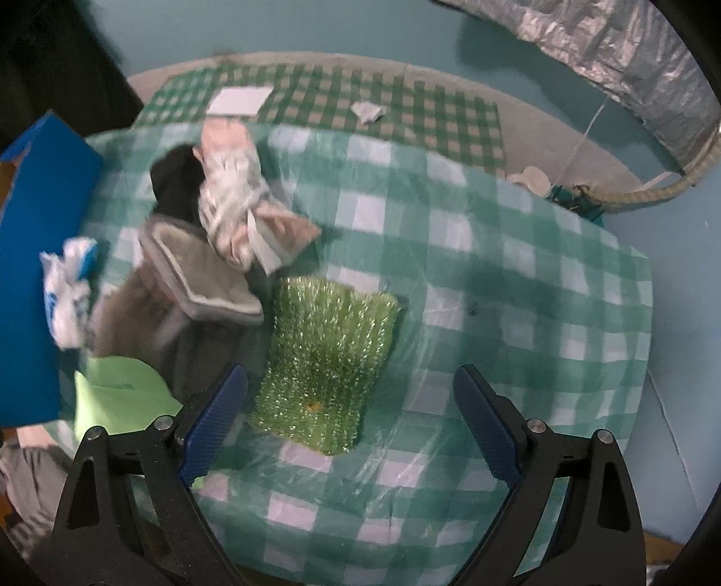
**Give the depth of the white paper at x=239, y=100 relative to the camera.**
62.3 centimeters.

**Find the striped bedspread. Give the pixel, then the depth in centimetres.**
I don't see a striped bedspread.

**Locate the glittery green sponge with one point.**
x=324, y=355

